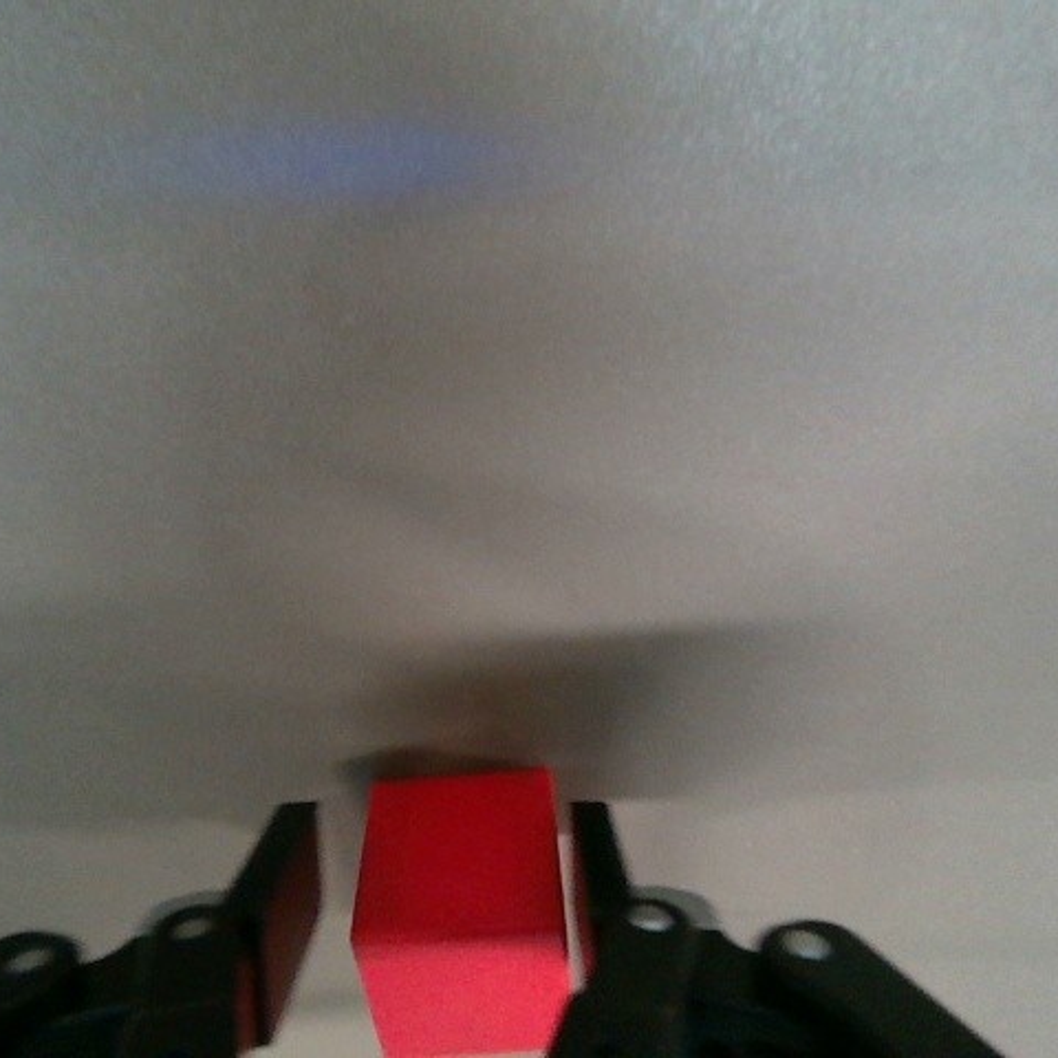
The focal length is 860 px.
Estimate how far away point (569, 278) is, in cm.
11.7
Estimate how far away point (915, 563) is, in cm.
14.0
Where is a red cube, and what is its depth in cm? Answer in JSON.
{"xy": [457, 926], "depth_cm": 13.4}
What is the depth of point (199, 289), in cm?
11.6
